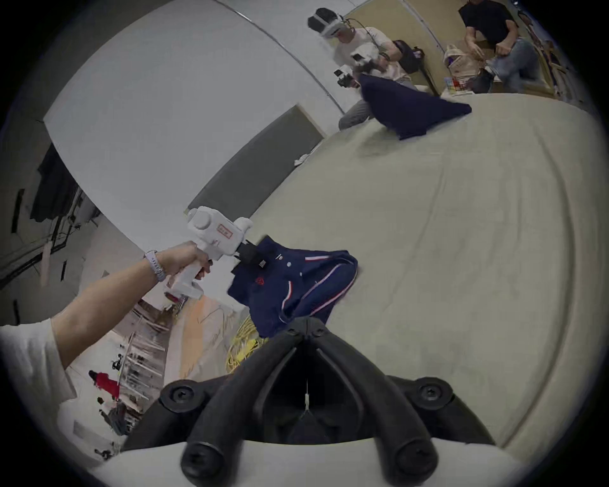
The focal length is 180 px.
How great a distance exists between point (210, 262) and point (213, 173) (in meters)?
0.965

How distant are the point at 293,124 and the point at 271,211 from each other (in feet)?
2.596

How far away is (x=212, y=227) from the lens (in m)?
0.326

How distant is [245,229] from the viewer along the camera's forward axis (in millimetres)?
404

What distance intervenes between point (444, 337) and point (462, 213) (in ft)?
0.697

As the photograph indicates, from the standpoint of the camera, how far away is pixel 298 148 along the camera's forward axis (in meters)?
1.259

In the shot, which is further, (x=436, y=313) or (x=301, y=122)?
(x=301, y=122)

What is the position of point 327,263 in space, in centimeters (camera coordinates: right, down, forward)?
(4.6, 4.0, 35.0)

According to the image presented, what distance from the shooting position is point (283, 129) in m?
1.176

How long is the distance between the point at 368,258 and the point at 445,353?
22.0cm

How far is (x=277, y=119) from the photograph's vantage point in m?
1.142

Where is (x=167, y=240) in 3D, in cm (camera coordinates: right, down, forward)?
(-93.6, -1.9, 100.7)

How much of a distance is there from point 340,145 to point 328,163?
19.9 centimetres

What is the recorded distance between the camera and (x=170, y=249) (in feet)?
0.991

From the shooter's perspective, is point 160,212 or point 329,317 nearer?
point 329,317

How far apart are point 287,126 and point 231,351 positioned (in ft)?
5.922

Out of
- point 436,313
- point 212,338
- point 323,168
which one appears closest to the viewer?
point 436,313

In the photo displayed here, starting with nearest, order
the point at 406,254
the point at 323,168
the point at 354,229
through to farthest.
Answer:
the point at 406,254 < the point at 354,229 < the point at 323,168

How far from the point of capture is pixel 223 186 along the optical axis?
1.078 metres

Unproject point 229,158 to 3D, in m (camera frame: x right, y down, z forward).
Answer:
(-0.521, -0.595, 1.096)

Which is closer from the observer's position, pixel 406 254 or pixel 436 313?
pixel 436 313

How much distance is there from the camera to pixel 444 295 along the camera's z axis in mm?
193

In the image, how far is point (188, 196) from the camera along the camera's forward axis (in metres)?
1.029
